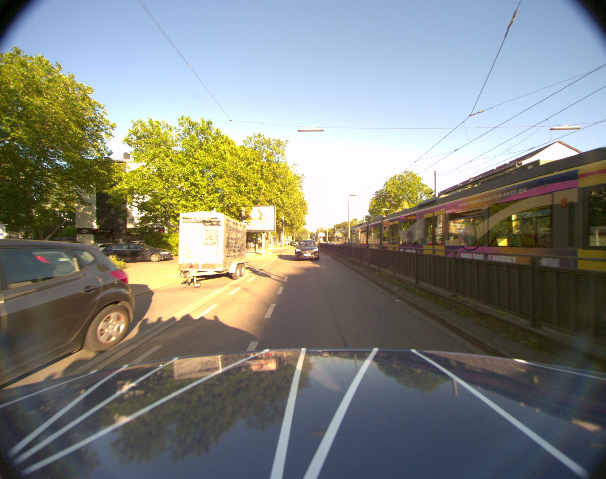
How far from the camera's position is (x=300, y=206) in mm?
39845

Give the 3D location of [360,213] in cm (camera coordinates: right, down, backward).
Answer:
(1254, -640, -4772)

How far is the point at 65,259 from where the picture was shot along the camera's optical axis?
2.79 metres

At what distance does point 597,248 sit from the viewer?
444 centimetres

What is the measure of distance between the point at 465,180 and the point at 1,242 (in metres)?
78.8

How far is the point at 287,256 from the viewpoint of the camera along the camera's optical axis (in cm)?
2263

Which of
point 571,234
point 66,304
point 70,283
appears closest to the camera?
point 66,304

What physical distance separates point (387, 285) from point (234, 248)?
5981 mm

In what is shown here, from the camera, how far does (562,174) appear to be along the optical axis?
15.7ft

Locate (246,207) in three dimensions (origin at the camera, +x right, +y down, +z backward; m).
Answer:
(-5.80, -3.39, -21.19)

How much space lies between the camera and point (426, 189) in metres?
44.6

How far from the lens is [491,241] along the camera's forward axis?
7259 millimetres

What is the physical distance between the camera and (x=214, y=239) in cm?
753

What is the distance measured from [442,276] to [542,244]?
3.51 metres

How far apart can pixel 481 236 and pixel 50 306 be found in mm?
9494

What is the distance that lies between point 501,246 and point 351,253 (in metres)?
6.89

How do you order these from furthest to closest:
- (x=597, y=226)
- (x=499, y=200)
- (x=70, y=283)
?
(x=499, y=200) > (x=597, y=226) > (x=70, y=283)

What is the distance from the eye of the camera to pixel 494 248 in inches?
280

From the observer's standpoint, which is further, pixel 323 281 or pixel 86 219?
pixel 86 219

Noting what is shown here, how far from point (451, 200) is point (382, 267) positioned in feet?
12.9

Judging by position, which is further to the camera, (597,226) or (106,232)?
(106,232)

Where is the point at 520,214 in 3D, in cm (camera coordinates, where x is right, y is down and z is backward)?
(555, -71, -546)

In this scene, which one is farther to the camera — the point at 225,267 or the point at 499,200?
the point at 225,267
